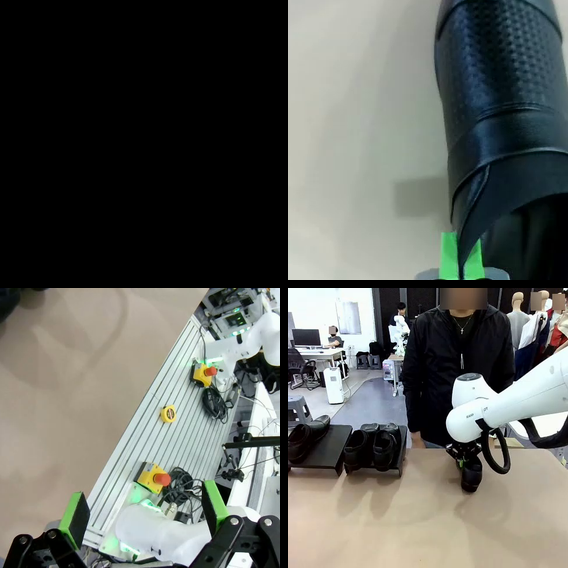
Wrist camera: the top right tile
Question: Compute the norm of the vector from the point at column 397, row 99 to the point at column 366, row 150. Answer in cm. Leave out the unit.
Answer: 4.4

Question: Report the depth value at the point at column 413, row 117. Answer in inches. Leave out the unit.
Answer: 8.8

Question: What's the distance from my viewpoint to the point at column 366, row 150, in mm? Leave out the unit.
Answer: 228

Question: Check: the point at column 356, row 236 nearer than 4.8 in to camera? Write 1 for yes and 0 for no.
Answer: 0

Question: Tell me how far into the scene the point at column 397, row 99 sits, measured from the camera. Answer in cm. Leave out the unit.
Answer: 22.2

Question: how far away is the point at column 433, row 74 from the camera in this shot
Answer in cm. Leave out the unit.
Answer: 21.9

